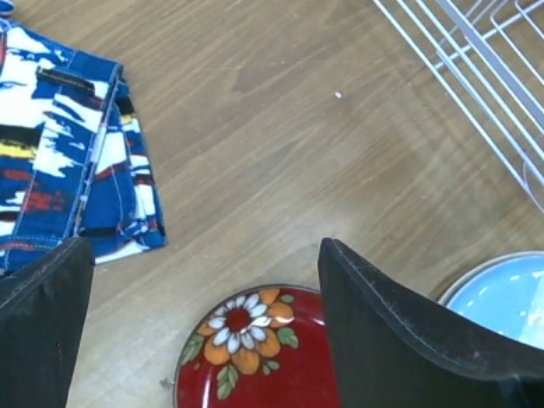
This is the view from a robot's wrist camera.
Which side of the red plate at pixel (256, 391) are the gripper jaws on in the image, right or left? left
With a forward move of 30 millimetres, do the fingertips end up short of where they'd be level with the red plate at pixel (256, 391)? Yep
